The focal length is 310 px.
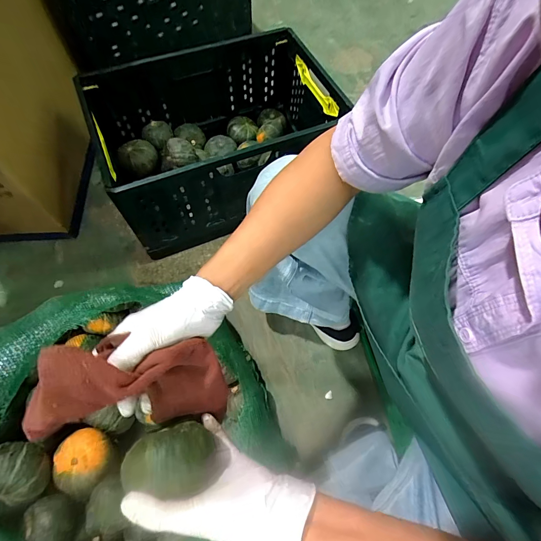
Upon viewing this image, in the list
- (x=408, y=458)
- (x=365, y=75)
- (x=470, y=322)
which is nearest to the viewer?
(x=470, y=322)

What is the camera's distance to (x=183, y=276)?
85.6 cm

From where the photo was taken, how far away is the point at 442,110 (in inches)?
8.72

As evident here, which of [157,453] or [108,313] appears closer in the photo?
[157,453]

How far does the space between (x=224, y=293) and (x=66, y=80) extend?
0.84 metres

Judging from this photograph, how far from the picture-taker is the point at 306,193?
34.5 centimetres

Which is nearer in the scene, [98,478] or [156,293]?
[98,478]

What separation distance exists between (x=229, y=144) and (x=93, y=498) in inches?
36.12

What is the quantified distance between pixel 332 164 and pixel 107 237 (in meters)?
0.77

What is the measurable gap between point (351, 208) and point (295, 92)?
71.0 centimetres

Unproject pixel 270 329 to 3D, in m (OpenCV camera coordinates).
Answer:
(0.001, 0.153, 0.800)

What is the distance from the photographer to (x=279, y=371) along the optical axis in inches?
30.55

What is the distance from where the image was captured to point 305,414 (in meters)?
0.73

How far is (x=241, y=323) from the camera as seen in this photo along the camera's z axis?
0.78 meters

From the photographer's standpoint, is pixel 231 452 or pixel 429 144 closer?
pixel 429 144

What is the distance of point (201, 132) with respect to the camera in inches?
38.18

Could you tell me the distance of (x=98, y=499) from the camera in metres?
0.54

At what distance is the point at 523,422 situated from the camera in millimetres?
194

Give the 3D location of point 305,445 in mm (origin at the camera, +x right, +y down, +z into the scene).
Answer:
(76, 384, 679)

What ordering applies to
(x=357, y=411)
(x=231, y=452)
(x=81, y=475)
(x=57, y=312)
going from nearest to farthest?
(x=231, y=452) → (x=81, y=475) → (x=57, y=312) → (x=357, y=411)

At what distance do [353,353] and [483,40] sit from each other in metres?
0.70

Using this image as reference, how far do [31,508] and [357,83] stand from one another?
1.52m

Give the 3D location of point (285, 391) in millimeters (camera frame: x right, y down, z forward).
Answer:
(36, 296, 755)
